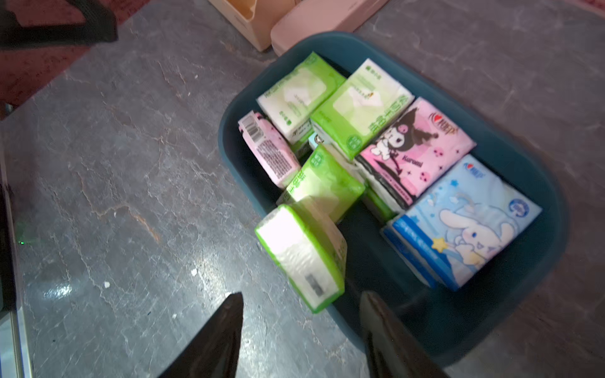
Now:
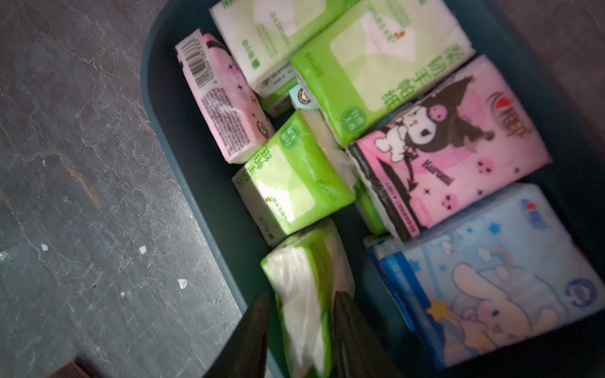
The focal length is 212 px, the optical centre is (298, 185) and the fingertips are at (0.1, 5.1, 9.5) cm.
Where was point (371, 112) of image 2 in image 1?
[364, 136]
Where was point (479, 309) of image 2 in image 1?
[463, 235]
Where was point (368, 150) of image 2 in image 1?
[368, 156]
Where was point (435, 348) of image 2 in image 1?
[445, 273]
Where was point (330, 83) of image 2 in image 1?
[336, 125]
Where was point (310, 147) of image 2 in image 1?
[331, 163]
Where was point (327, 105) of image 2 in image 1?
[336, 137]
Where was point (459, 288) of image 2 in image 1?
[446, 225]
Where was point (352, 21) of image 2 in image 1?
[342, 92]
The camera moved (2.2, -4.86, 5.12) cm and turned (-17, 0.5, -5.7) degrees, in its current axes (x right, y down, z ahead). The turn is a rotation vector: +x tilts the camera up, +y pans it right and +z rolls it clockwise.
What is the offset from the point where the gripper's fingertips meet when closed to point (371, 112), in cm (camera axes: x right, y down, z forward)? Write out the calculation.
In image 1: (364, 136)
Lens distortion: small
With the camera's turn undone = (364, 136) rotated by (17, -0.5, 5.7) degrees = (378, 71)
Disparity in y = 71 − 112 = -41 px
Pixels from centre = 71 − 185 = -114 px
Depth = (focal length × move down − pixels from centre × move ahead) ÷ disparity = (212 × (-4.86) − (-114) × 5.12) ÷ (-41) = (-1030.32 − (-583.68)) ÷ (-41) = -446.64 ÷ (-41) = 10.9 cm
Right of the camera ≈ 3.8 cm
Down from the camera ≈ -3.5 cm
From the fingertips = (right, down, depth) − fingertips = (3.8, -3.5, 10.9) − (0.1, 5.1, 9.5) = (3.7, -8.6, 1.4) cm
If I closed now, would that point be between the fingertips? no
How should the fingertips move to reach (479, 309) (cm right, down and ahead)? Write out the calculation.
In image 1: (463, 235)
Lens distortion: small
With the camera's turn undone = (463, 235) rotated by (17, -0.5, 5.7) degrees = (452, 186)
Disparity in y = 186 − 309 = -123 px
Pixels from centre = 186 − 185 = 1 px
Depth = (focal length × move down − pixels from centre × move ahead) ÷ disparity = (212 × (-4.86) − 1 × 5.12) ÷ (-123) = (-1030.32 − 5.12) ÷ (-123) = -1035.44 ÷ (-123) = 8.4 cm
Right of the camera ≈ 7.1 cm
Down from the camera ≈ 4.6 cm
From the fingertips = (right, down, depth) − fingertips = (7.1, 4.6, 8.4) − (0.1, 5.1, 9.5) = (7.0, -0.5, -1.1) cm
If I closed now, would that point be between the fingertips? no
